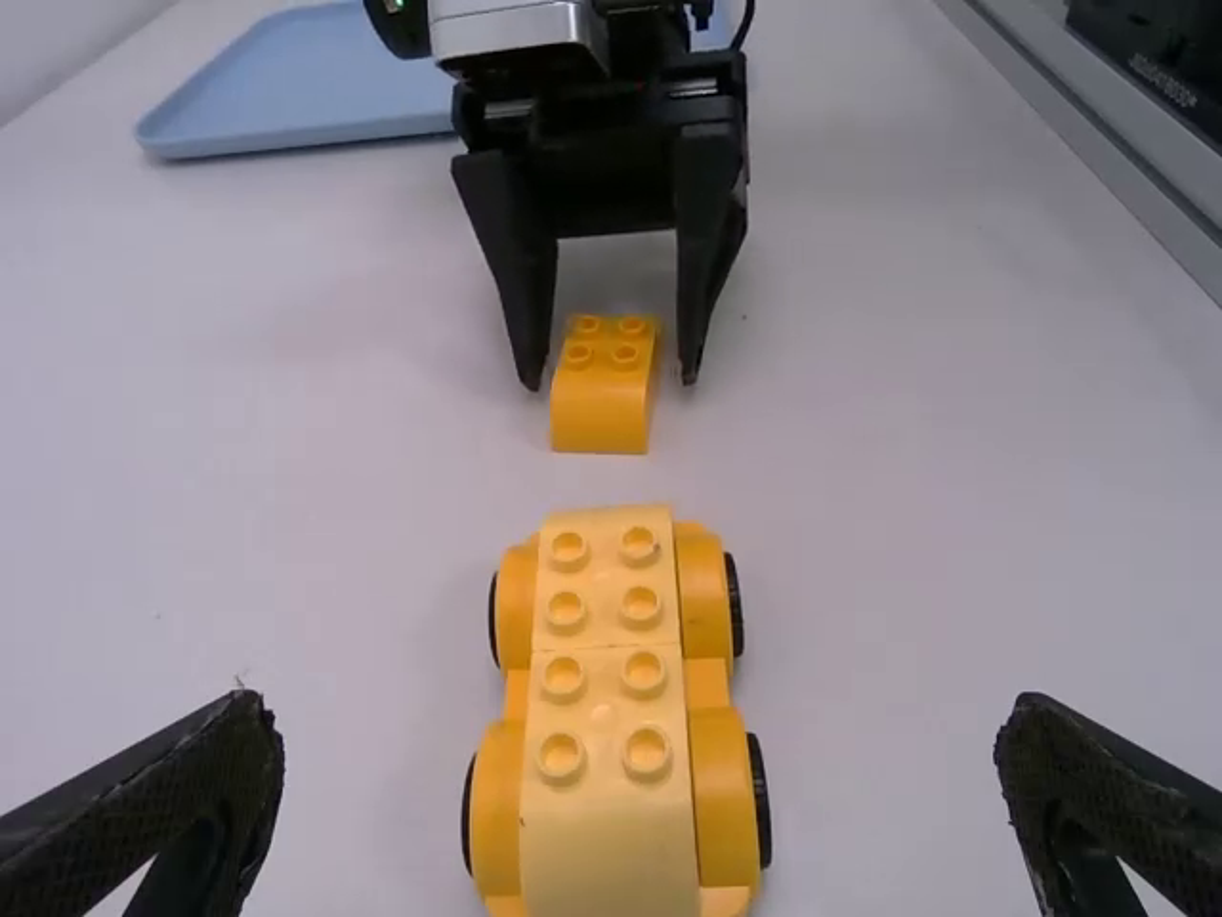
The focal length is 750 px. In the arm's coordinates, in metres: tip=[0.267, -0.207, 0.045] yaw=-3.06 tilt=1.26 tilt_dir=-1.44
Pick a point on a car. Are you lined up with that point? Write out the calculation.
Car: at (606, 711)
Going straight down, the gripper lands at: (672, 860)
Gap right in the picture ≈ -0.012 m
Gap up in the picture ≈ 0.027 m
Picture right, in the arm's axes = (cos(yaw), sin(yaw)) = (cos(-3.06), sin(-3.06)) = (-0.997, -0.082)
Picture up, in the arm's axes = (-sin(yaw), cos(yaw)) = (0.082, -0.997)
Move = gap right × picture right + gap up × picture up = -0.012 × (-0.997, -0.082) + 0.027 × (0.082, -0.997) = (0.014, -0.026) m
New position = tip + move = (0.267, -0.207) + (0.014, -0.026) = (0.281, -0.233) m
Length of the move = √(0.014² + (-0.026)²) = 0.030 m
Lined up (within 0.02 m)? 0.030 ≥ 0.02, so no
